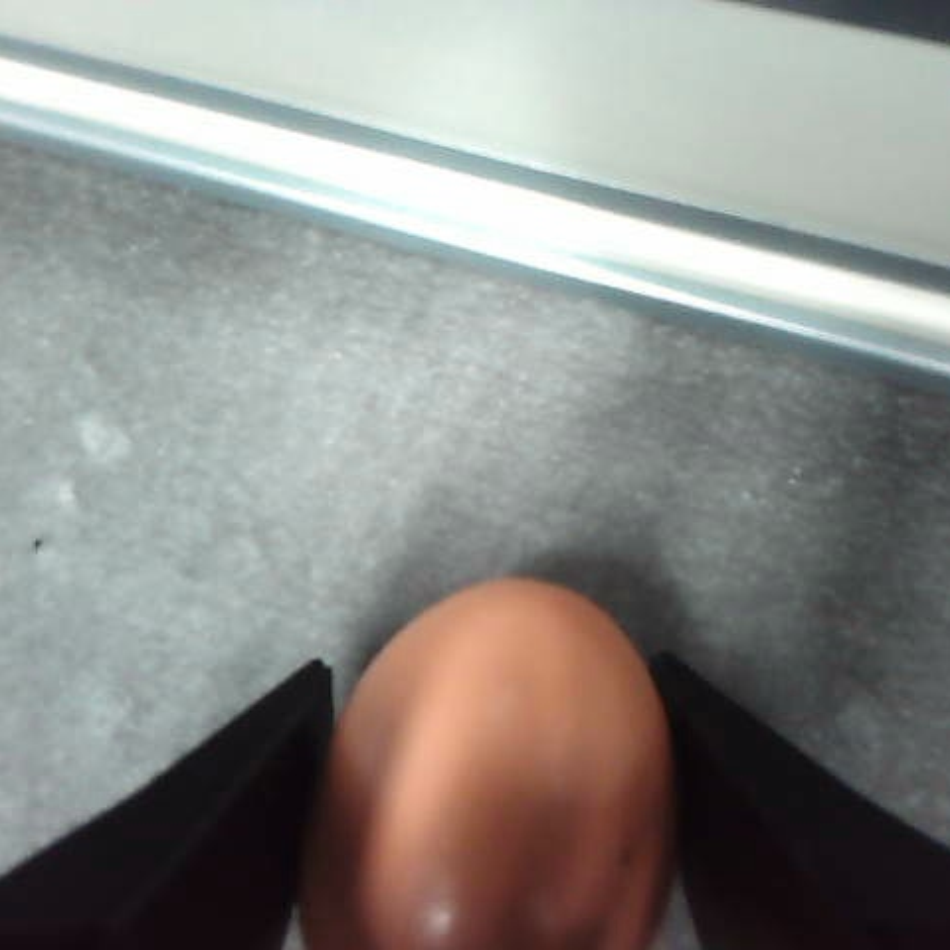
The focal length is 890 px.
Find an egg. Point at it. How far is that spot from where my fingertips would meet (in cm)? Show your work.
Where the fingertips would meet: at (494, 686), depth ≈ 12.3 cm
Egg: at (495, 806), depth ≈ 8.6 cm
Forward = object depth − fingertip depth = 8.6 − 12.3 = -3.7 cm
Right of the fingertips ≈ 0.0 cm
Down from the fingertips ≈ 0.2 cm
Total distance = √(forward² + right² + down²) = √((-3.7)² + 0.0² + 0.2²) = 3.7 cm
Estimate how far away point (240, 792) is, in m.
0.087
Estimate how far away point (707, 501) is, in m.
0.130
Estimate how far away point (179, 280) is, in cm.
14.8
